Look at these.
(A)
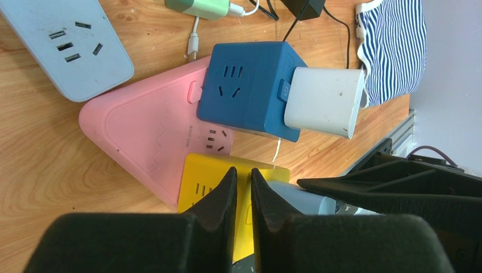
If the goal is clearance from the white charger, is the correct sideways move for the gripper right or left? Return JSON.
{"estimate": "left"}
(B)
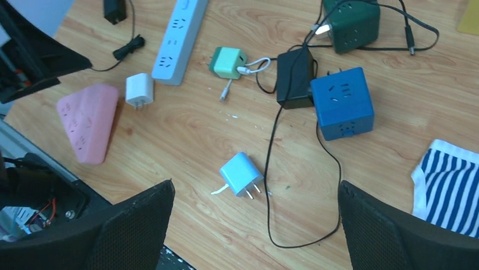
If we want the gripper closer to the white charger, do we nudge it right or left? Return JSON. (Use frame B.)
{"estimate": "left"}
